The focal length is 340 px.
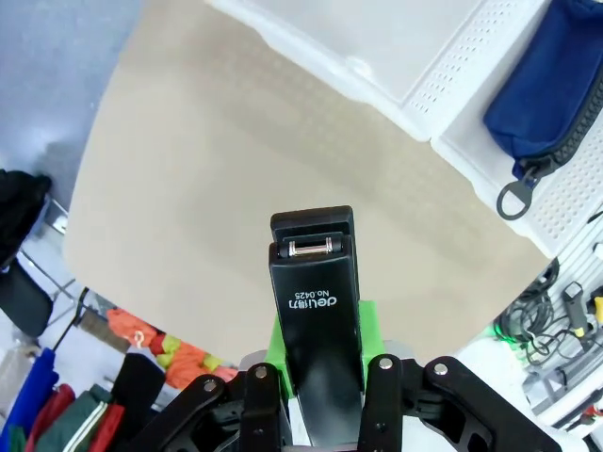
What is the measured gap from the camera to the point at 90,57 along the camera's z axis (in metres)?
1.07

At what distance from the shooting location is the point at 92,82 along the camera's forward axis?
113.0 cm

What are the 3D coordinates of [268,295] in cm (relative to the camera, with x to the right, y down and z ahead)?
(-4.5, 8.2, 43.3)

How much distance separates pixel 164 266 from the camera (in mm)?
414

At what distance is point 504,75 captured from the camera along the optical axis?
288 millimetres

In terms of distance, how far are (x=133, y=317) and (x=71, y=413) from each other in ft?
1.99

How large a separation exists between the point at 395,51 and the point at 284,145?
14.5 centimetres

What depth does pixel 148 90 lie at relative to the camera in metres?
0.31

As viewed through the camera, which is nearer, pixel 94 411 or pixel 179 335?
pixel 179 335

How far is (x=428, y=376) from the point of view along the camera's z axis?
0.316 feet

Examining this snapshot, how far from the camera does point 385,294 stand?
1.412 ft

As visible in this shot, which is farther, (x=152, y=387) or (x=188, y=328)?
(x=152, y=387)

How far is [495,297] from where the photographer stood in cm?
43.4

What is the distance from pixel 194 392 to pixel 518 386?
0.73 m

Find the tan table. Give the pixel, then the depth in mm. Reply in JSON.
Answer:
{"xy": [246, 180], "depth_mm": 356}

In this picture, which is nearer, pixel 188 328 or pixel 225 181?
pixel 225 181

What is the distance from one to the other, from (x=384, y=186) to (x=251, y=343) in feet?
0.96

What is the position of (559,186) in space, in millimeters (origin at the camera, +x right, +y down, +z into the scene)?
(310, -54, 331)
